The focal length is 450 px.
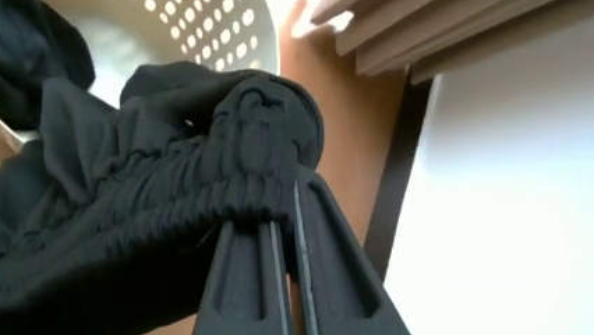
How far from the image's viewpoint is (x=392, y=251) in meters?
0.937

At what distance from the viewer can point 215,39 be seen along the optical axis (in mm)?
716

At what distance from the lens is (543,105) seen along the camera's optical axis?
80.2 centimetres

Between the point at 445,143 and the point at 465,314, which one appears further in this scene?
the point at 445,143

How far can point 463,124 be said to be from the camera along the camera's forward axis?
92.4 cm

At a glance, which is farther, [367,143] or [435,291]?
[367,143]

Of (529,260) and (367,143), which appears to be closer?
(529,260)

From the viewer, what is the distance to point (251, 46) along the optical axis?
0.650 metres

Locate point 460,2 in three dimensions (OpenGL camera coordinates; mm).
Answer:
(275, 280, -827)

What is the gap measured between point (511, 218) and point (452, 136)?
22.7 centimetres

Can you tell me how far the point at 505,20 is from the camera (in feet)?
2.998

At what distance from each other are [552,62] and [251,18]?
0.519m

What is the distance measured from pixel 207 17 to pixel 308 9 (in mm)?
325

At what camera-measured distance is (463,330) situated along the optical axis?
2.451 feet

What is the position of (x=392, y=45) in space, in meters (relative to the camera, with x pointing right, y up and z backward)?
(0.187, 0.241, -0.949)

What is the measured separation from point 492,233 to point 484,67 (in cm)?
34.5

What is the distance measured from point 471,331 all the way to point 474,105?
42.4 centimetres

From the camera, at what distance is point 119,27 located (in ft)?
2.476

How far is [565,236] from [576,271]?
0.175 feet

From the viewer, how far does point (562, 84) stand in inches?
31.06

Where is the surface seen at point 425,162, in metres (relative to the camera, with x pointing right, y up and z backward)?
(0.260, 0.008, -0.965)
